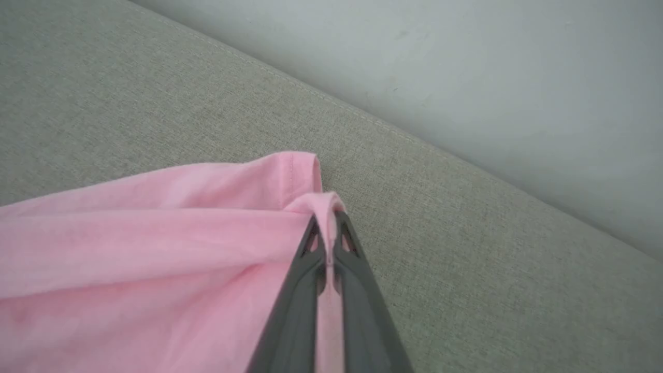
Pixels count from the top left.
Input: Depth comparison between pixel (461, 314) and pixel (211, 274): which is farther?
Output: Pixel (461, 314).
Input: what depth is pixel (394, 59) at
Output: 0.232 m.
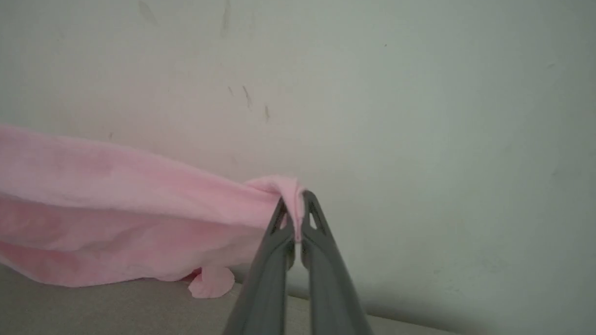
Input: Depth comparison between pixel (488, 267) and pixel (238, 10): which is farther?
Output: Pixel (488, 267).
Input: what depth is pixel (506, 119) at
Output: 0.173 m.
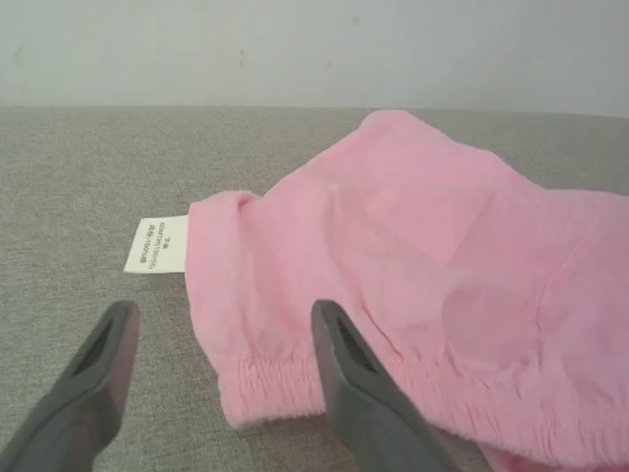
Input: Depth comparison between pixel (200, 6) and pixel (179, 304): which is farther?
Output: Pixel (200, 6).
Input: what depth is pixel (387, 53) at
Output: 0.561 m.
